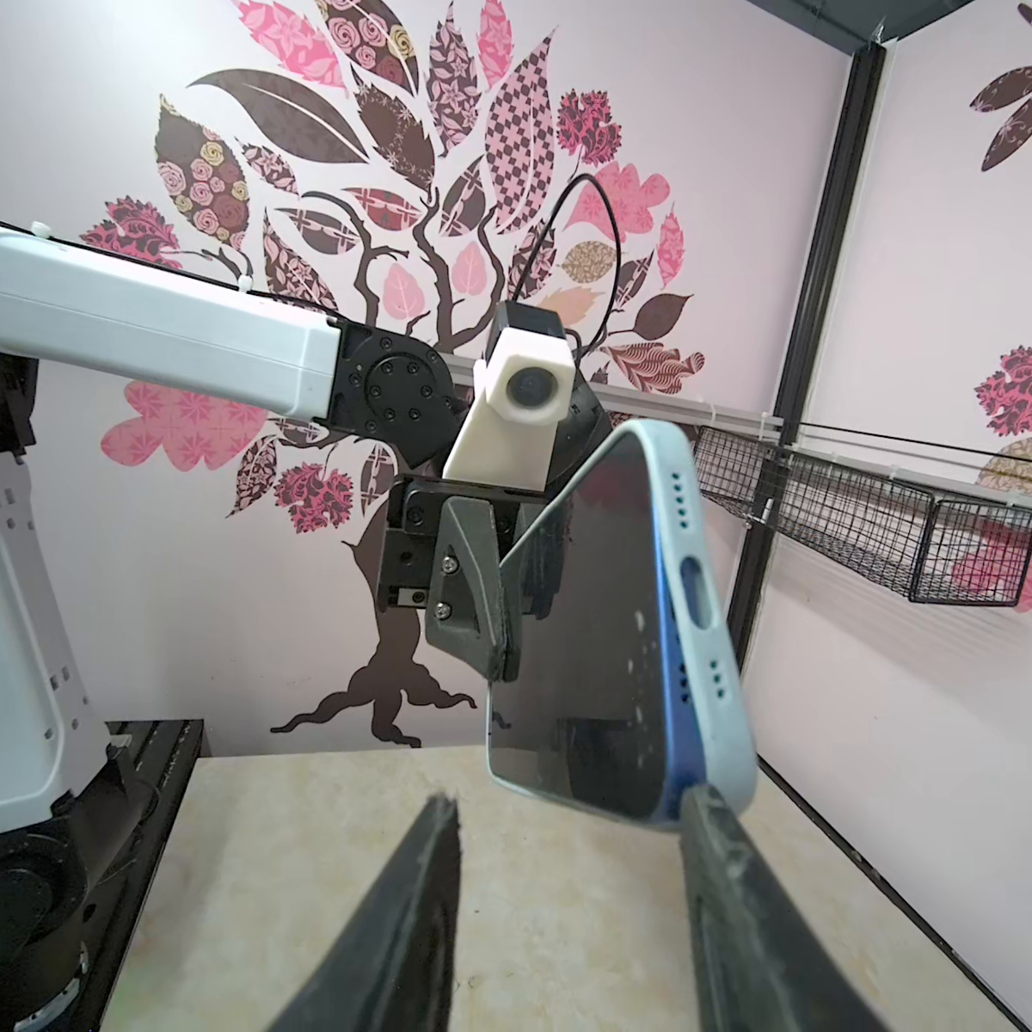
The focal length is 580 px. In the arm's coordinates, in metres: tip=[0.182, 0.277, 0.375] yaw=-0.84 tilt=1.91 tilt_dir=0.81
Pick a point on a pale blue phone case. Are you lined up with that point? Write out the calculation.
Pale blue phone case: at (705, 573)
Where the gripper would land if lowered straight down: below the image
Offset right in the image: about 0.018 m
Offset up in the image: about 0.012 m
Image right, in the arm's axes = (cos(yaw), sin(yaw)) = (cos(-0.84), sin(-0.84)) = (0.667, -0.745)
Image up, in the arm's axes = (-sin(yaw), cos(yaw)) = (0.745, 0.667)
Move = offset right * image right + offset up * image up = 0.018 * (0.667, -0.745) + 0.012 * (0.745, 0.667) = (0.021, -0.005) m
Goal = tip + move = (0.182, 0.277) + (0.021, -0.005) = (0.203, 0.272) m
Length of the move = sqrt(0.021^2 + (-0.005)^2) = 0.022 m
Lined up (within 0.02 m)? 0.022 >= 0.02, so no
